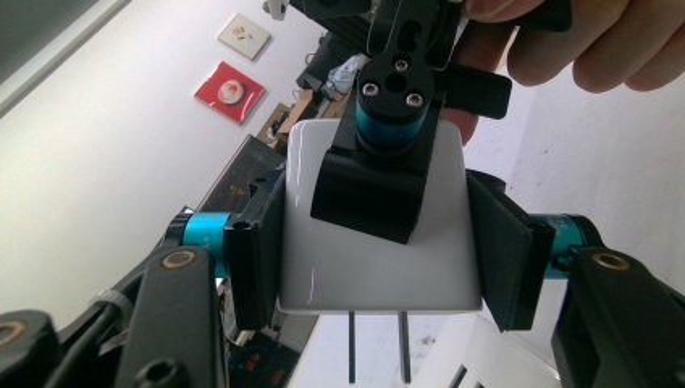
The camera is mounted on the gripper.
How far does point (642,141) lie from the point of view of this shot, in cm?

17.7

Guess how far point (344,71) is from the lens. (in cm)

228.3

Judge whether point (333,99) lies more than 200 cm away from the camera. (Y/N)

Y

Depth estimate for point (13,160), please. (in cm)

271.2

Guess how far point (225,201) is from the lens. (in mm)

1785

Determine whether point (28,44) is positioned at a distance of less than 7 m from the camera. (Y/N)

Y

